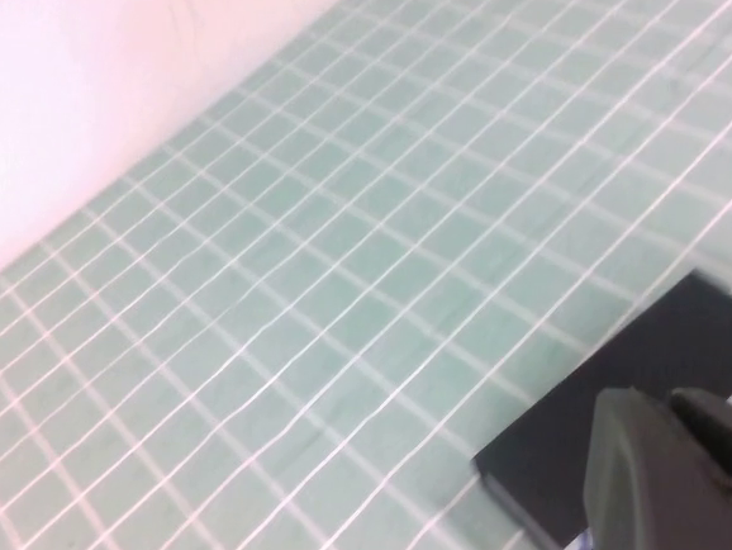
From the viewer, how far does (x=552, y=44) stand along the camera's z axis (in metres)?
0.690

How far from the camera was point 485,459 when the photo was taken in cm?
40.6

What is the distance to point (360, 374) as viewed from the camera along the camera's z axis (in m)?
0.522

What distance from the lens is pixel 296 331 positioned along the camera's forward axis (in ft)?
1.849

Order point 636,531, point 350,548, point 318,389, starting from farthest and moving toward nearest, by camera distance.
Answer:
point 318,389
point 350,548
point 636,531

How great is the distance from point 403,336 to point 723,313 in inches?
7.87

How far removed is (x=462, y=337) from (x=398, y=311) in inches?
2.19

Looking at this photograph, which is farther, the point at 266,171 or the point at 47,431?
the point at 266,171

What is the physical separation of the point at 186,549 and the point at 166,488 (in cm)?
4.8

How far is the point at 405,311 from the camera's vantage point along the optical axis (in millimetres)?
544

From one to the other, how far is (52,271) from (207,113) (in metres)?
0.226

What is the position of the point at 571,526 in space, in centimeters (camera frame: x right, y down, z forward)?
(10.1, 12.4, 37.8)

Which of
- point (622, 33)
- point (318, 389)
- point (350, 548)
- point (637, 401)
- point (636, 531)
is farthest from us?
point (622, 33)

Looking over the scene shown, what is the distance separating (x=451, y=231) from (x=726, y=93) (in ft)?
0.759

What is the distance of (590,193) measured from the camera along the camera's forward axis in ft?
1.844

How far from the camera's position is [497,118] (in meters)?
0.649

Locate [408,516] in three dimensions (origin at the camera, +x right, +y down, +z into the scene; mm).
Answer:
(25, 140, 443)

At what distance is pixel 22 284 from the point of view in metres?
0.691

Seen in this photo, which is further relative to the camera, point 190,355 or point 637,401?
point 190,355

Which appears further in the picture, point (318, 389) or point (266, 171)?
point (266, 171)

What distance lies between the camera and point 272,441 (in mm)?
508

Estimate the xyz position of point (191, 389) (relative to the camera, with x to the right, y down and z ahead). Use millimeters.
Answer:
(-127, 84, 557)

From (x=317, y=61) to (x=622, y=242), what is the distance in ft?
1.315
